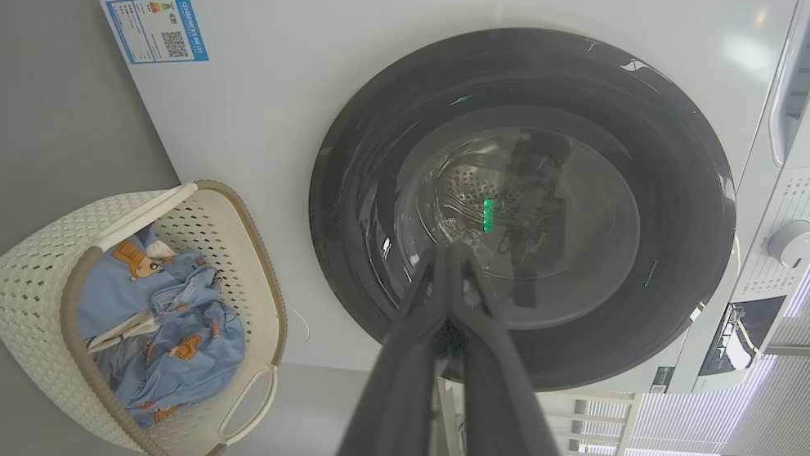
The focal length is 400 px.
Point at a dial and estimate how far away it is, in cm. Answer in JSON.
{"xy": [790, 241], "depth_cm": 42.2}
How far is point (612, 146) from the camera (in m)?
0.425
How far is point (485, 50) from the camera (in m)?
0.349
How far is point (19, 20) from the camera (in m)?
0.352
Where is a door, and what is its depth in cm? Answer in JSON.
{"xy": [362, 169], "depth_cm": 43.4}
